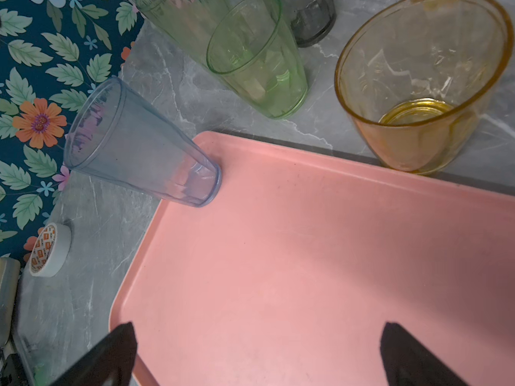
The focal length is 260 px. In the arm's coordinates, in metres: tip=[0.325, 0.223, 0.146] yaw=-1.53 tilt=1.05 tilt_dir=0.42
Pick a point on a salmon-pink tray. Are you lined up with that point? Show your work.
Salmon-pink tray: at (268, 281)
Where the gripper would land if it went straight down: (345, 332)
Offset right in the picture ≈ -0.062 m
Offset up in the picture ≈ 0.040 m
Picture right, in the arm's axes = (cos(yaw), sin(yaw)) = (cos(-1.53), sin(-1.53)) = (0.041, -0.999)
Picture up, in the arm's axes = (-sin(yaw), cos(yaw)) = (0.999, 0.041)
Move = offset right × picture right + offset up × picture up = -0.062 × (0.041, -0.999) + 0.040 × (0.999, 0.041) = (0.037, 0.064) m
New position = tip + move = (0.325, 0.223) + (0.037, 0.064) = (0.362, 0.287) m
Distance to move = √(0.037² + 0.064²) = 0.074 m
Lined up (within 0.02 m)? 0.074 ≥ 0.02, so no
